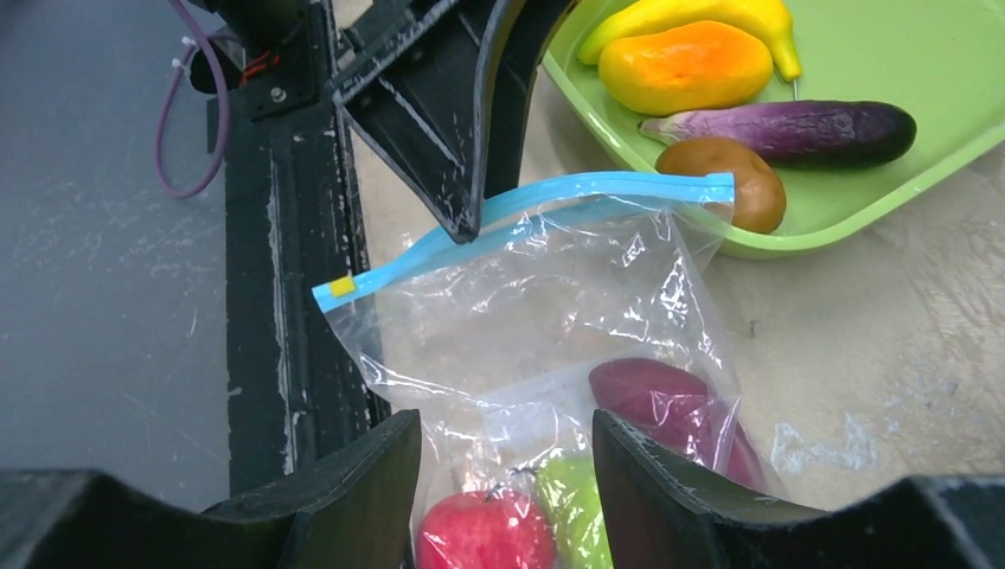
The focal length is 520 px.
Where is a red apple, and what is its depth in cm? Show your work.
Location: (482, 530)
Edge pixels: (420, 529), (549, 529)
Size in pixels = 549 - 420 = 129 px
Real size ≈ 6.9 cm
Distance from the camera = focal length · real size / size in pixels = 520 · 6.9 / 129 = 27.8 cm
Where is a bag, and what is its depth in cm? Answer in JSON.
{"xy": [545, 320], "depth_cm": 34.9}
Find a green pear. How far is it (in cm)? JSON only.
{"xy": [563, 479], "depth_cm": 29.1}
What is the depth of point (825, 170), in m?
0.355
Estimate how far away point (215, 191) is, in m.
0.464
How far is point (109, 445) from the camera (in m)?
0.401
